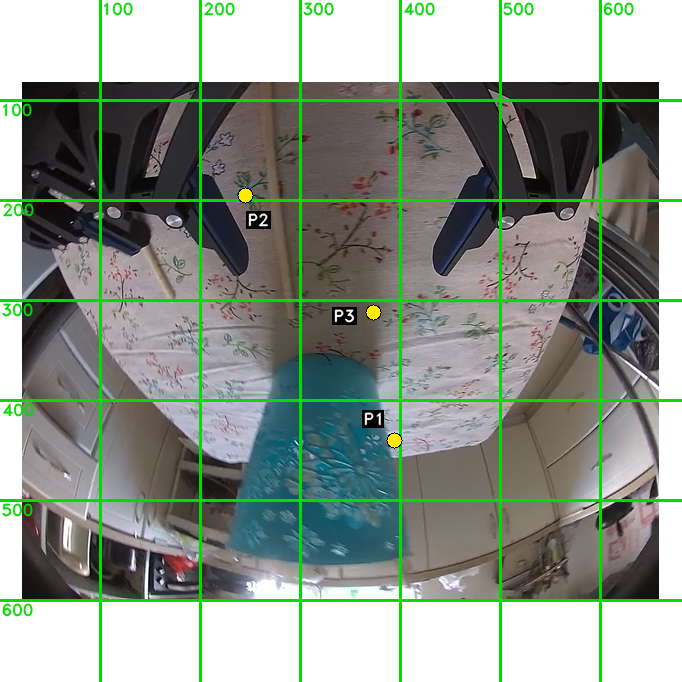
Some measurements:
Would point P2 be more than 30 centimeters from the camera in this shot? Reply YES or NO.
NO

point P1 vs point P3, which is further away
Point P1

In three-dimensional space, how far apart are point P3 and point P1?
22.0 centimeters

